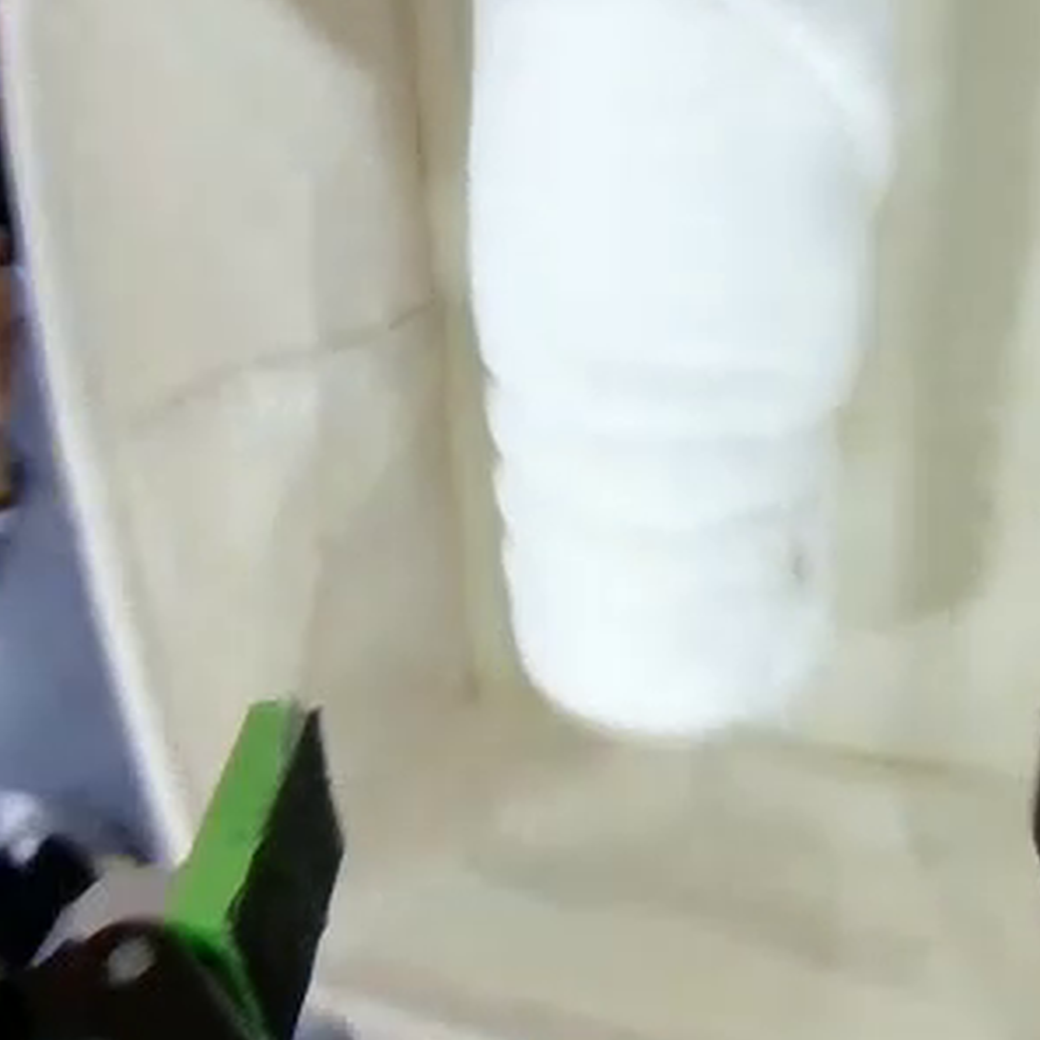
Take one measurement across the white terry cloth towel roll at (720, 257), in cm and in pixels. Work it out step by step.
Physical span ≈ 8.3 cm
Opposite edges: (470, 257), (870, 257)
Span in the image = 870 − 470 = 400 px
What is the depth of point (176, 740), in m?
0.269
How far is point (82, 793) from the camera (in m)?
1.850
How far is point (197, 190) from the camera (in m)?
0.251
